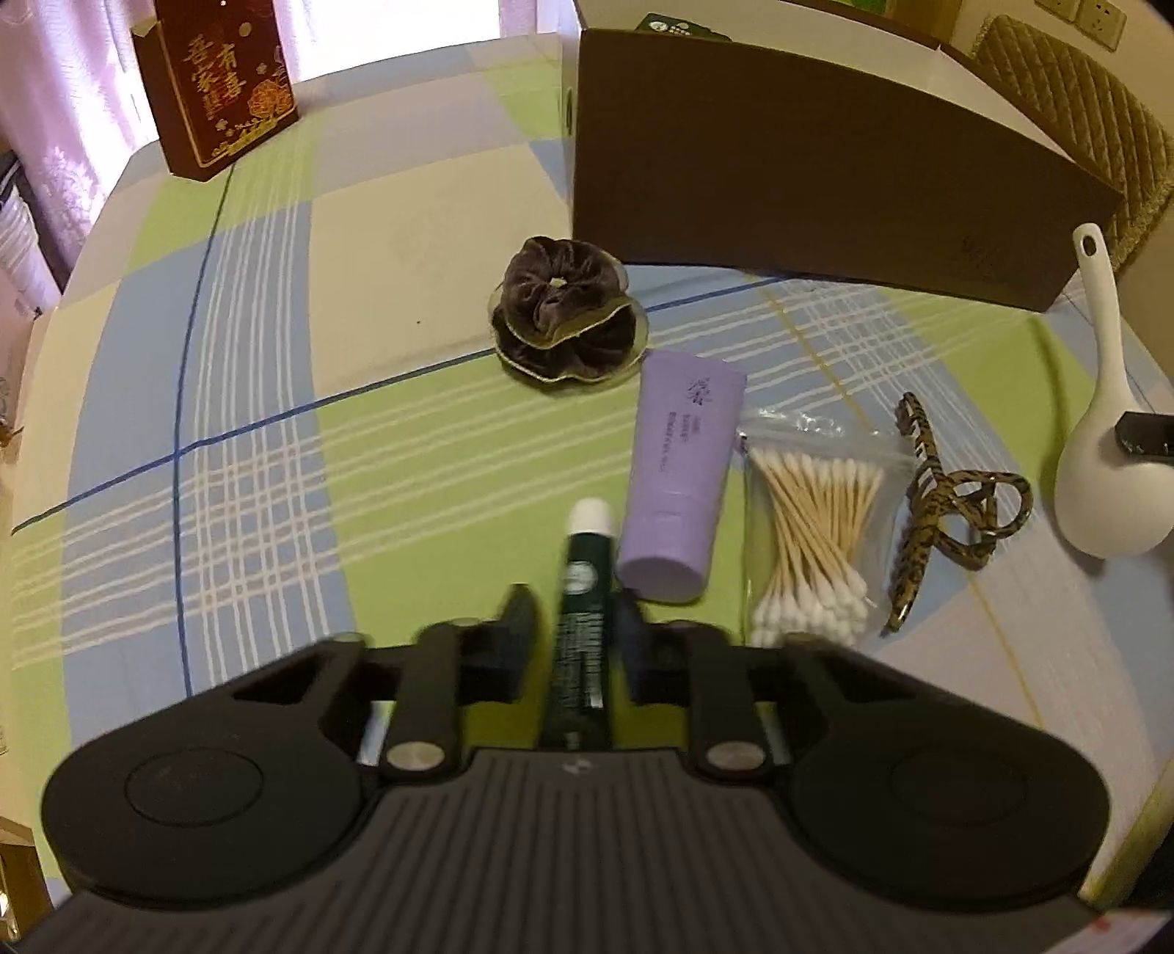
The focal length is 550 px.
If the two vertical halves of the frame changed places, would the part of the brown box at (833,140) be found to the right of the centre line?
No

After a 90-degree clockwise rotation of the image, is the purple tube at (690,398) positioned below or above the patterned clip at (935,498)?
Above

From the camera's view, to catch the purple tube at (690,398) before it topples sideways into the patterned clip at (935,498), put the support on its left or right side?
Right

